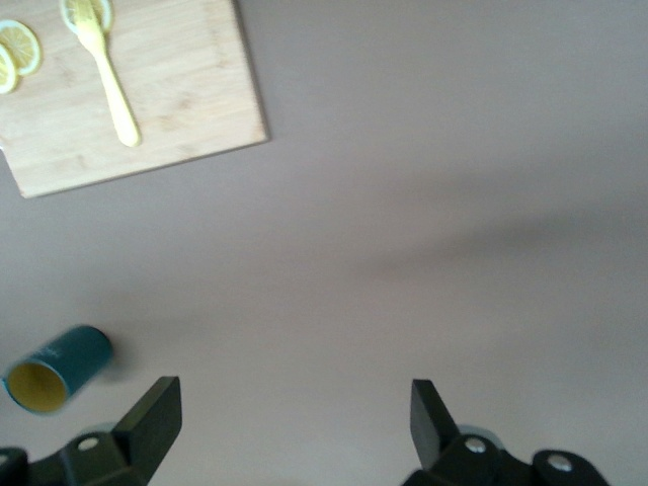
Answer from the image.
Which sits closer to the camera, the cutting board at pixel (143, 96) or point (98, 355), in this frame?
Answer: cutting board at pixel (143, 96)
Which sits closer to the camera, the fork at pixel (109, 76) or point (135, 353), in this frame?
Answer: fork at pixel (109, 76)
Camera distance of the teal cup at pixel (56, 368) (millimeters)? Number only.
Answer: 477
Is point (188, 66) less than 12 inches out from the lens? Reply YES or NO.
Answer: NO.
